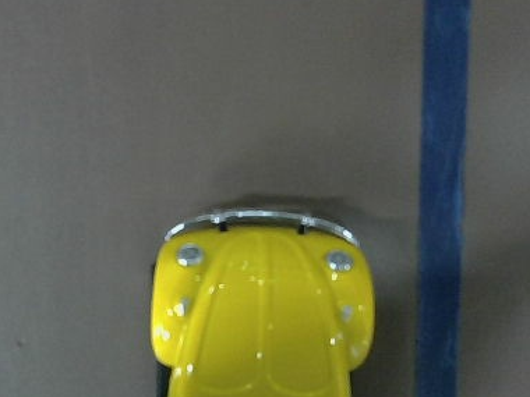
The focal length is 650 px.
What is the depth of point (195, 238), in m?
0.140
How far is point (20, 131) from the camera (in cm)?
15.1
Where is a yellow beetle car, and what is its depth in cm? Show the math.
Location: (264, 300)
Opposite edges: (170, 379), (347, 379)
Apparent size = 347 - 170 = 177 px
Physical size ~ 3.5 cm
Distance from the camera = focal length * physical size / apparent size = 650 * 3.5 / 177 = 12.9 cm
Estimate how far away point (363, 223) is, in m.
0.152
